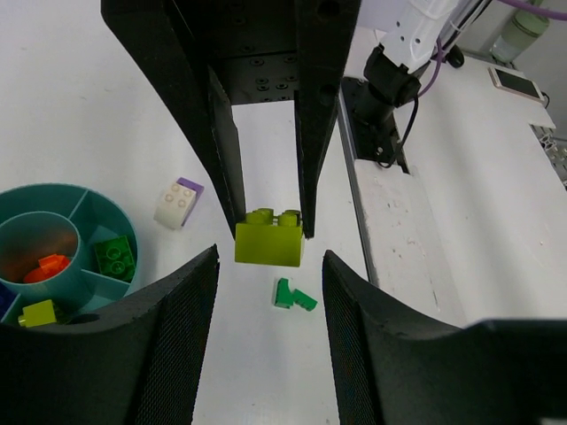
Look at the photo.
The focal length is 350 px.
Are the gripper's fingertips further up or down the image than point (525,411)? up
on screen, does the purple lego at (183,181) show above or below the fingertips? above
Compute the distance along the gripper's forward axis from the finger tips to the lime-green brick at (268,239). 1.3 centimeters
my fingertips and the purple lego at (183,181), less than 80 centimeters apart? yes
